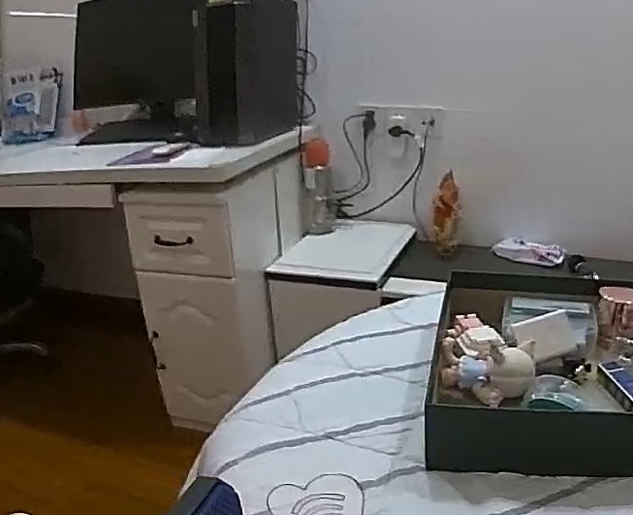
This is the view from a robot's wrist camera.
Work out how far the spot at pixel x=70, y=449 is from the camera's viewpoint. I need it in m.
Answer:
Around 1.531 metres
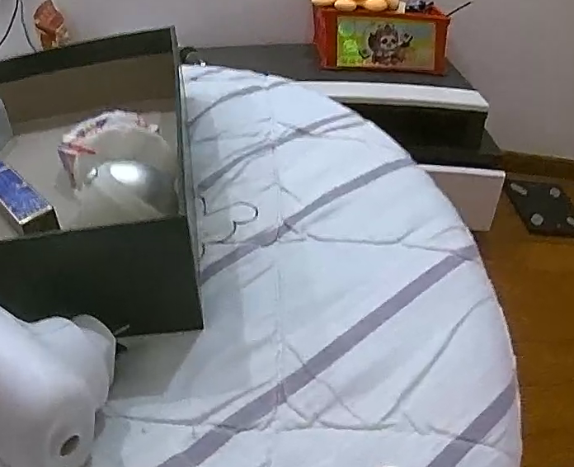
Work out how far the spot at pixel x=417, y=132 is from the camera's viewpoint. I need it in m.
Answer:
Around 1.179 metres
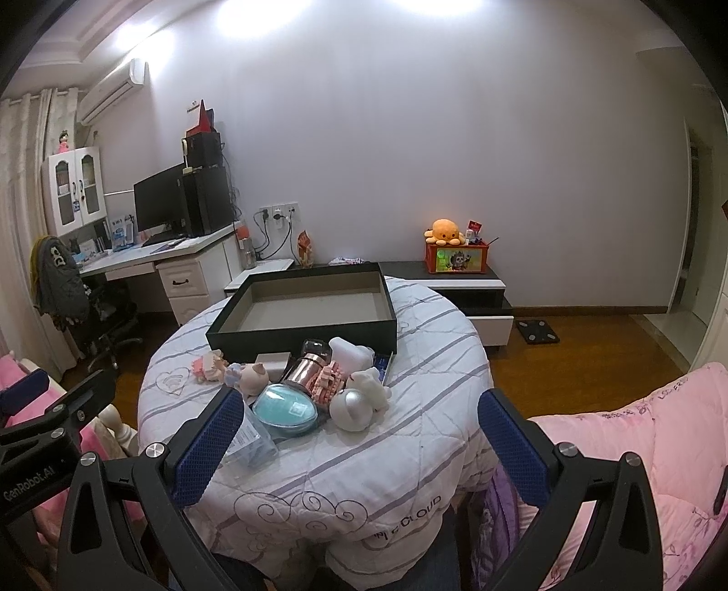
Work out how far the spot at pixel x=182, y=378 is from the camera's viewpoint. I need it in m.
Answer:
Around 0.361 metres
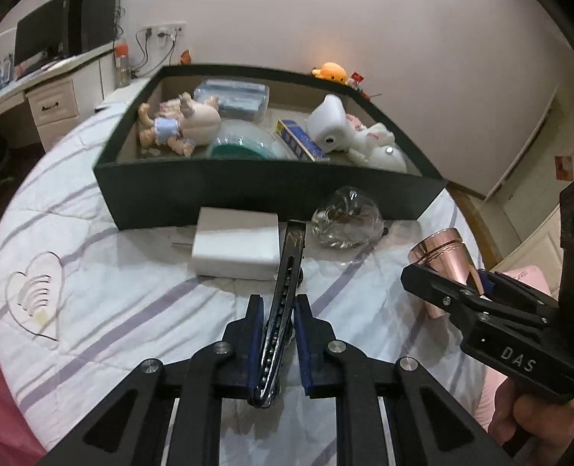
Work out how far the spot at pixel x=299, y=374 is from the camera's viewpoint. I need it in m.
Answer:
Around 0.110 metres
